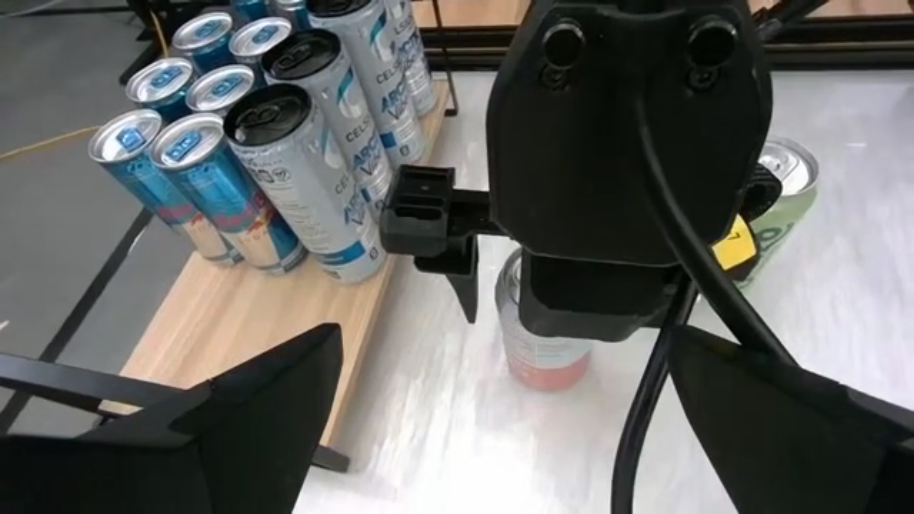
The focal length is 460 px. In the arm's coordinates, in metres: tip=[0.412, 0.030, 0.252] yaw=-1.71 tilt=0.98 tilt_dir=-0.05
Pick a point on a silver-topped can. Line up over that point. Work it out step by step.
Silver-topped can: at (122, 140)
Where the gripper would land: (527, 507)
Error right in the picture ≈ -0.254 m
Error up in the picture ≈ 0.202 m
Picture right, in the arm's axes = (cos(yaw), sin(yaw)) = (cos(-1.71), sin(-1.71)) = (-0.139, -0.990)
Picture up, in the arm's axes = (-sin(yaw), cos(yaw)) = (0.990, -0.139)
Move = error right × picture right + error up × picture up = -0.254 × (-0.139, -0.990) + 0.202 × (0.990, -0.139) = (0.235, 0.223) m
New position = tip + move = (0.412, 0.030) + (0.235, 0.223) = (0.647, 0.253) m
Distance to move = √(0.235² + 0.223²) = 0.324 m
Lined up before moving (within 0.02 m)? 0.324 ≥ 0.02, so no
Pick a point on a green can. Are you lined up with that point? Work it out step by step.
Green can: at (786, 157)
Where the gripper would land: (527, 507)
Error right in the picture ≈ 0.180 m
Error up in the picture ≈ 0.175 m
Picture right, in the arm's axes = (cos(yaw), sin(yaw)) = (cos(-1.71), sin(-1.71)) = (-0.139, -0.990)
Picture up, in the arm's axes = (-sin(yaw), cos(yaw)) = (0.990, -0.139)
Move = error right × picture right + error up × picture up = 0.180 × (-0.139, -0.990) + 0.175 × (0.990, -0.139) = (0.148, -0.203) m
New position = tip + move = (0.412, 0.030) + (0.148, -0.203) = (0.560, -0.173) m
Distance to move = √(0.148² + (-0.203)²) = 0.251 m
Lined up (within 0.02 m)? 0.251 ≥ 0.02, so no
